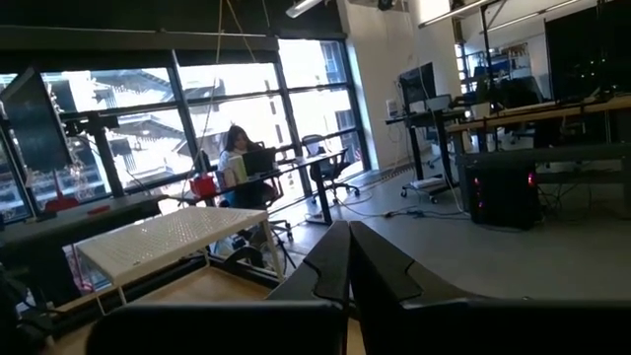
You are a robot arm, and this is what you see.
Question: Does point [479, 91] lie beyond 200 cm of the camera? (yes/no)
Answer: yes

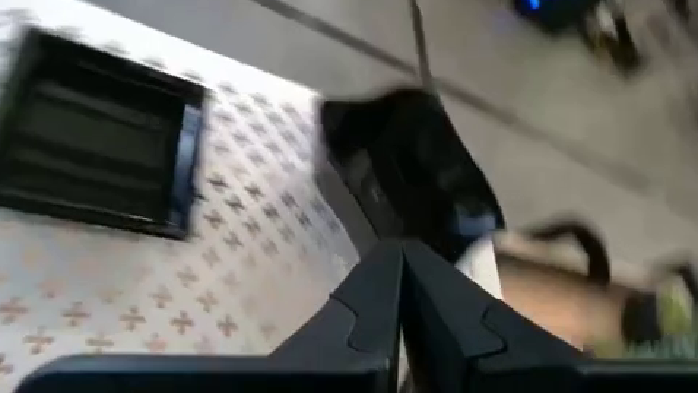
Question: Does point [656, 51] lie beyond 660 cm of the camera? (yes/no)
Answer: no

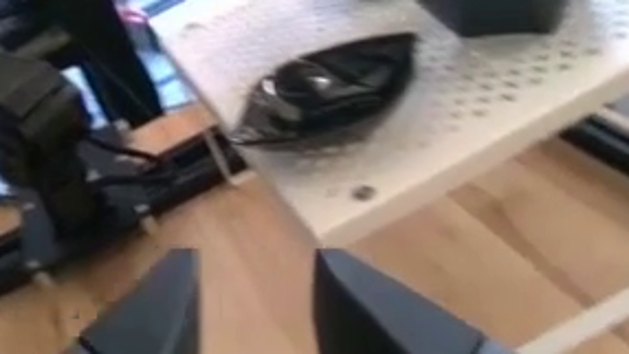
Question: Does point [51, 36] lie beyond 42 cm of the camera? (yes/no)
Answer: yes

